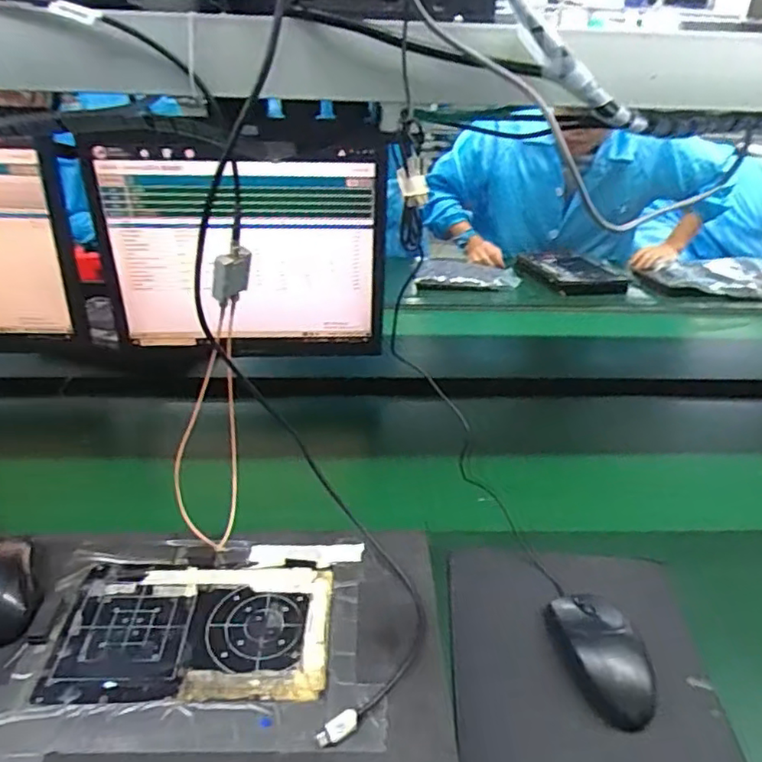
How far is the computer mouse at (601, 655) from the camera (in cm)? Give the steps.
Opposite edges: (571, 594), (644, 728)
Physical size ≈ 12.5 cm
Apparent size = √((644 − 571)² + (728 − 594)²) = 153 px
Focal length ≈ 610 px
Depth = focal length × physical size ÷ apparent size = 610 × 12.5 ÷ 153 = 49.8 cm
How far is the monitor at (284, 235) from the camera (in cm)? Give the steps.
Opposite edges: (112, 254), (381, 254)
Physical size ≈ 35.3 cm
Apparent size = 381 − 112 = 269 px
Depth = focal length × physical size ÷ apparent size = 610 × 35.3 ÷ 269 = 80.0 cm
